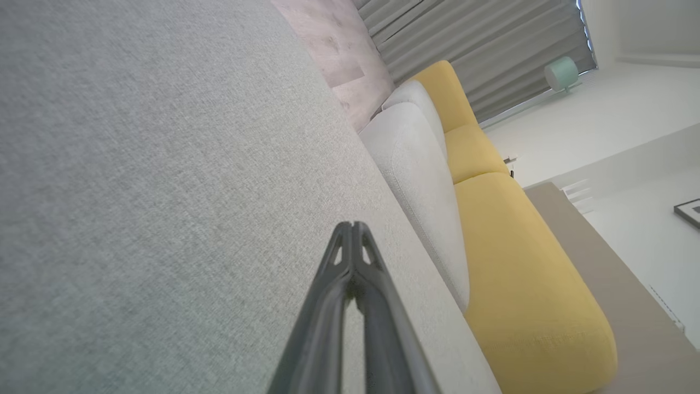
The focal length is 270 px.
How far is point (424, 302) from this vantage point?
1.110 ft

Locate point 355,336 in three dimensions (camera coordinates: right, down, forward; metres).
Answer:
(0.005, 0.100, 0.207)

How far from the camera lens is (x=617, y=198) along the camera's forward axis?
62.70 inches

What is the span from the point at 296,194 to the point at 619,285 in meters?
1.327

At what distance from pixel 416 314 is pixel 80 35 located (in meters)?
0.347

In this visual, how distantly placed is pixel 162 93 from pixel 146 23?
5.4 centimetres

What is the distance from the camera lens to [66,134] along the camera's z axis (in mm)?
107

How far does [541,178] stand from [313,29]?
5.654ft

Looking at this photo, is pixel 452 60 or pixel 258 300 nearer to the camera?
pixel 258 300

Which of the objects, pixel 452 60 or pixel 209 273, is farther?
pixel 452 60

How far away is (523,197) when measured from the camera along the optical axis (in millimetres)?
1283

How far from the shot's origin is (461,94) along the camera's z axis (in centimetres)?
262.2

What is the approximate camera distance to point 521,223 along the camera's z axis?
1084mm

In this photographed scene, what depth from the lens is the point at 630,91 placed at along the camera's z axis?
2.034 metres

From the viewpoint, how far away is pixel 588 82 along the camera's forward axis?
262.5 cm

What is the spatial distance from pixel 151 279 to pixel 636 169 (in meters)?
2.338

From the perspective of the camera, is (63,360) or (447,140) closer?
(63,360)

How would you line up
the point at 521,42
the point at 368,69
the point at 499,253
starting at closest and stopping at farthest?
the point at 499,253 → the point at 368,69 → the point at 521,42

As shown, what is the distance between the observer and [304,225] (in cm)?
20.4

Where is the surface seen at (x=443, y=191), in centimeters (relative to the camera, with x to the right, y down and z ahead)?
(33.4, -6.0, 95.5)

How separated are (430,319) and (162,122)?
338 mm

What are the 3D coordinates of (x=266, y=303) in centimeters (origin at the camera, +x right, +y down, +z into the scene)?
(-4.9, 5.5, 15.5)

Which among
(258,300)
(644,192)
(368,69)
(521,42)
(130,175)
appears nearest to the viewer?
(130,175)
